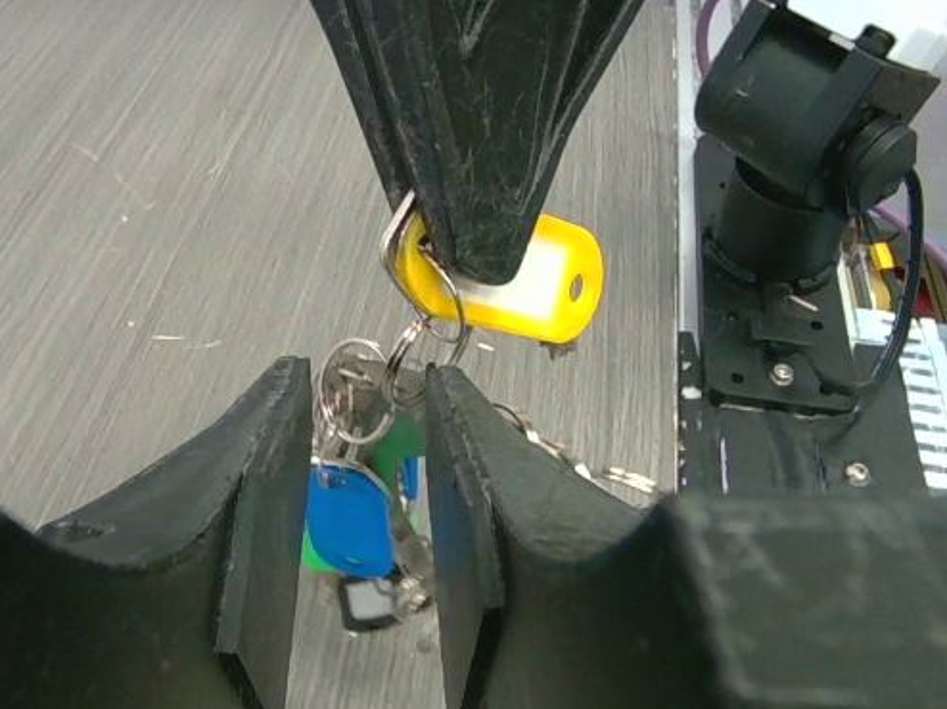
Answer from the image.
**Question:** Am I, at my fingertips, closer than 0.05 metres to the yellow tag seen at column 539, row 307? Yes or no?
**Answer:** yes

